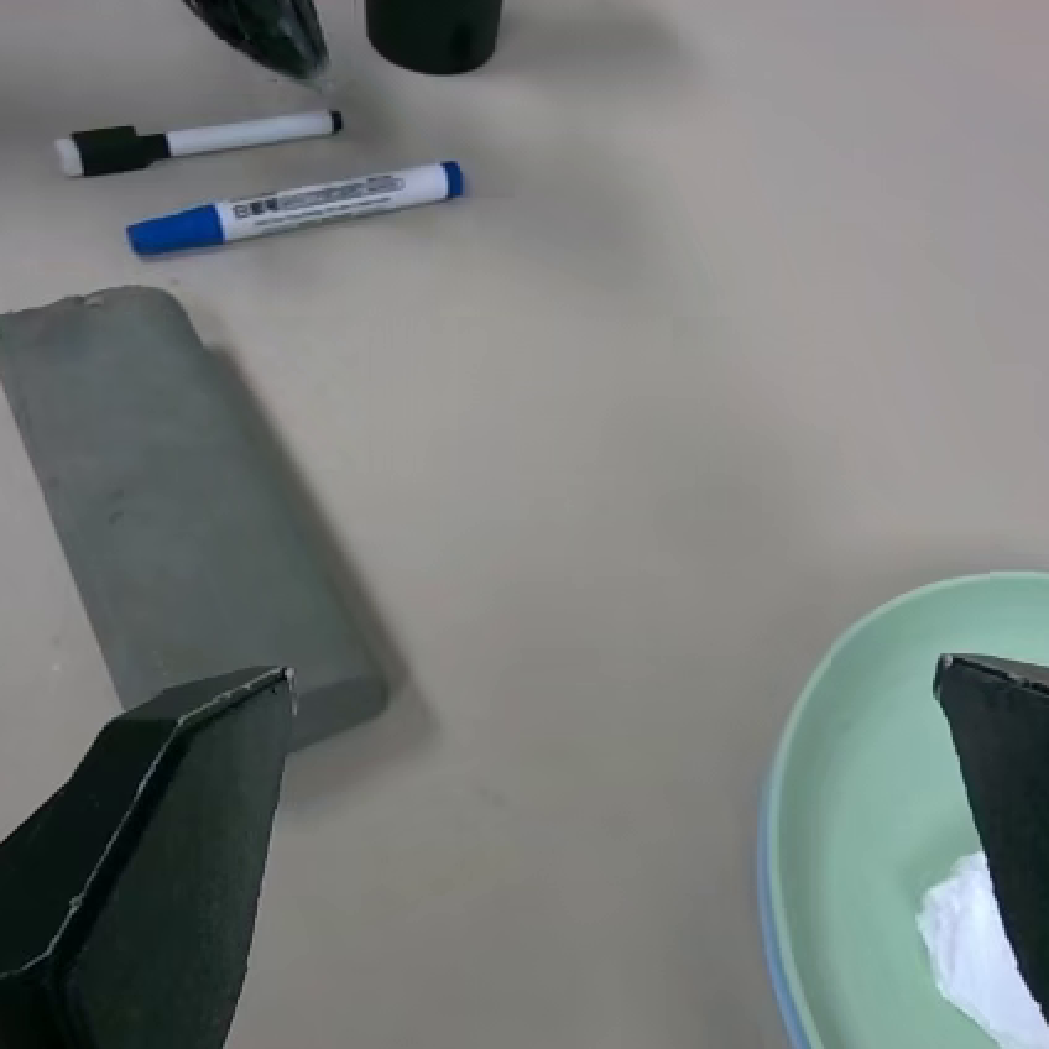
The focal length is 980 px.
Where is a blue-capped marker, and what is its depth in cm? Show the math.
Position in the image: (214, 223)
Endpoints: (129, 240), (462, 178)
Size in pixels = √((462 - 129)² + (240 - 178)²) = 339 px
Real size ≈ 11.5 cm
Depth = focal length · real size / size in pixels = 980 · 11.5 / 339 = 33.2 cm
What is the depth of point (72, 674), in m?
0.23
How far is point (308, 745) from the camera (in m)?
0.23
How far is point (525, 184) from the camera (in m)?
0.36
